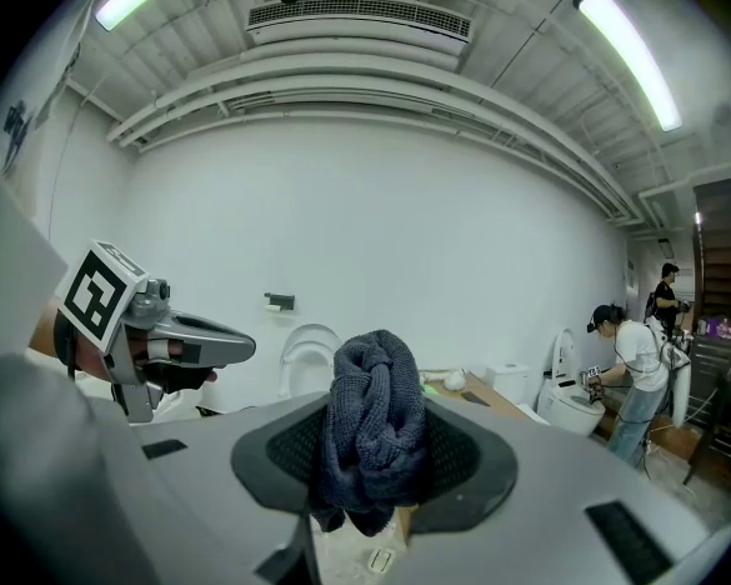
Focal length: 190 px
Q1. what is distance of the spot at 288,144 to the camera
A1. 1120 mm.

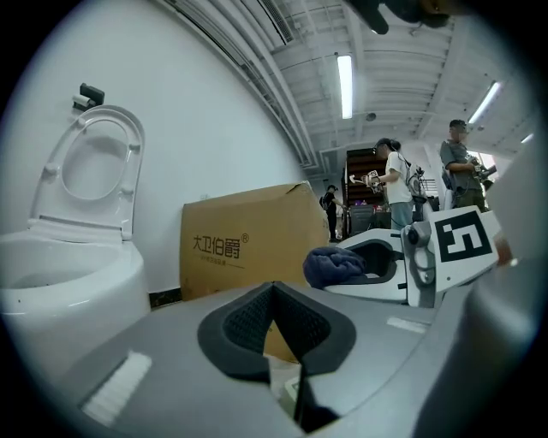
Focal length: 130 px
Q2. what is distance of the spot at 177,164 to the camera
A2. 706 mm.

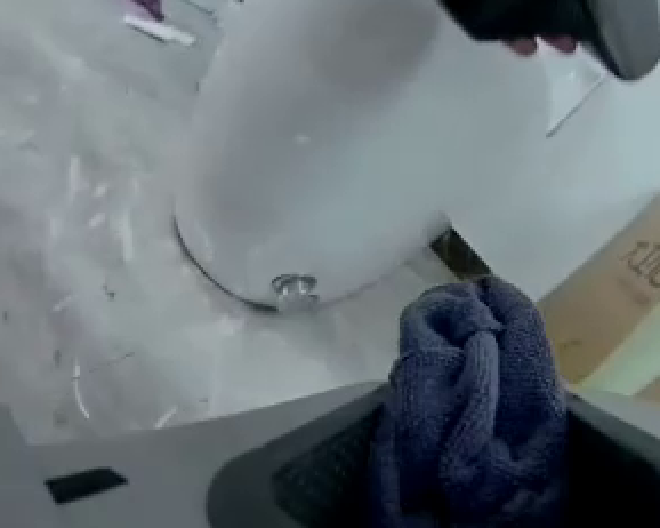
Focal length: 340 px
Q3. what is distance of the spot at 613,12 to the camera
A3. 88 mm.

